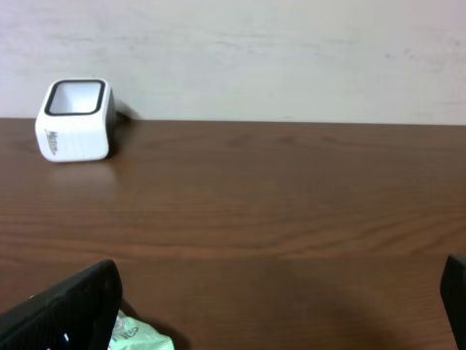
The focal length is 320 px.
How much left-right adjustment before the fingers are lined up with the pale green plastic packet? That's 10.0cm left.
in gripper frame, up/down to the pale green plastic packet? Roughly 12.8cm down.
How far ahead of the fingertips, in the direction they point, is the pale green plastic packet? Around 8.7cm to go.
